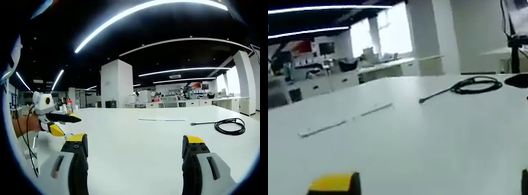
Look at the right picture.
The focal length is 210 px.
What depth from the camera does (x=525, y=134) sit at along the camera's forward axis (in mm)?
261

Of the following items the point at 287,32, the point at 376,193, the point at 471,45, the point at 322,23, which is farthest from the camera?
the point at 322,23

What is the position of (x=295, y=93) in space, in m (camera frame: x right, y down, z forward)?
(-1.233, -0.020, 2.230)

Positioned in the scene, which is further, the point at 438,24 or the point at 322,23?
the point at 322,23

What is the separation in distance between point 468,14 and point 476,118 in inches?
202.54

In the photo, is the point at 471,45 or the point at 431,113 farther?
the point at 471,45

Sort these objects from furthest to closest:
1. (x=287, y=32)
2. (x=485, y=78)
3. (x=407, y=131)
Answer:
(x=287, y=32) > (x=485, y=78) > (x=407, y=131)

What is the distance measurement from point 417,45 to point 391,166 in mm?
4706

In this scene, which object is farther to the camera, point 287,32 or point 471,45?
point 287,32

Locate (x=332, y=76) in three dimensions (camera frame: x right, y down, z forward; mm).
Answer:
(-913, -275, 2722)

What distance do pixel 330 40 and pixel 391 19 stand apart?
2.103 meters

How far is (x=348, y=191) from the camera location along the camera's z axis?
0.085 metres

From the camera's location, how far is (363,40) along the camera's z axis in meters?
6.104

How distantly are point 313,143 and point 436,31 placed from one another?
4.274 metres

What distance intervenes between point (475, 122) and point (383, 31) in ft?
19.446

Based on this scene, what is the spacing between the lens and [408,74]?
331.2 cm

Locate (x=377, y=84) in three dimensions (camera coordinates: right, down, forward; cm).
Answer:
(-10.9, -6.4, 105.6)

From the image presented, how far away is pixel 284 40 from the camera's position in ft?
18.365

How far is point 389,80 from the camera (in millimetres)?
1131

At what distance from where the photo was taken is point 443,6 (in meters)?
4.355

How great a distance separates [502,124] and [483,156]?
0.344 ft

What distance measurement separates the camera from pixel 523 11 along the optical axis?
0.814 m

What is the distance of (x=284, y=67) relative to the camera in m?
5.595
